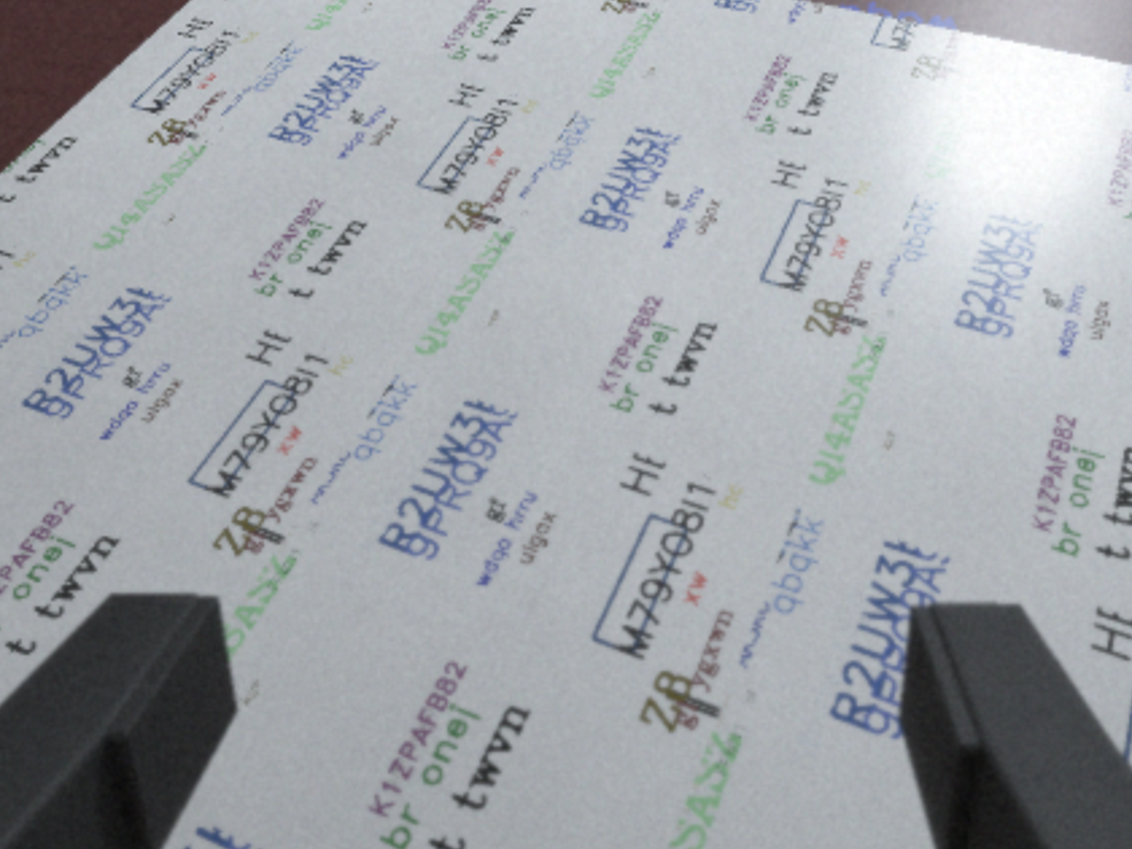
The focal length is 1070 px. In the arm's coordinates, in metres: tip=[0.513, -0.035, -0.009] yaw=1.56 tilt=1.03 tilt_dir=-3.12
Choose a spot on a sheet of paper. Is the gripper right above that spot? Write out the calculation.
Sheet of paper: at (694, 473)
Spot straight below the gripper: (600, 760)
Gap right in the picture ≈ 0.013 m
Gap up in the picture ≈ 0.043 m
Picture right, in the arm's axes = (cos(yaw), sin(yaw)) = (cos(1.56), sin(1.56)) = (0.011, 1.000)
Picture up, in the arm's axes = (-sin(yaw), cos(yaw)) = (-1.000, 0.011)
Move = gap right · picture right + gap up · picture up = 0.013 · (0.011, 1.000) + 0.043 · (-1.000, 0.011) = (-0.043, 0.013) m
Goal = tip + move = (0.513, -0.035) + (-0.043, 0.013) = (0.470, -0.022) m
Distance to move = √((-0.043)² + 0.013²) = 0.045 m
Lined up (within 0.02 m)? 0.045 ≥ 0.02, so no
